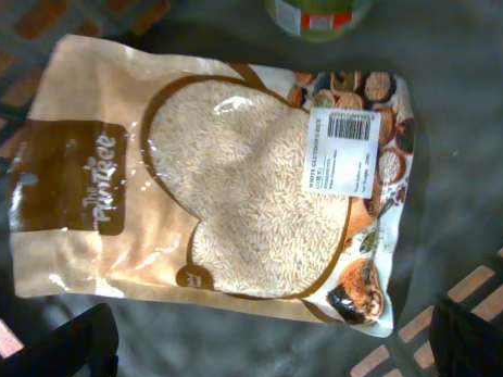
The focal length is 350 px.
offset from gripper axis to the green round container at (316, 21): right by 2.2 centimetres / up by 7.4 centimetres
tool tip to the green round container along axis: 14.0 centimetres
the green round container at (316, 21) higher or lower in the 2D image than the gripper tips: higher
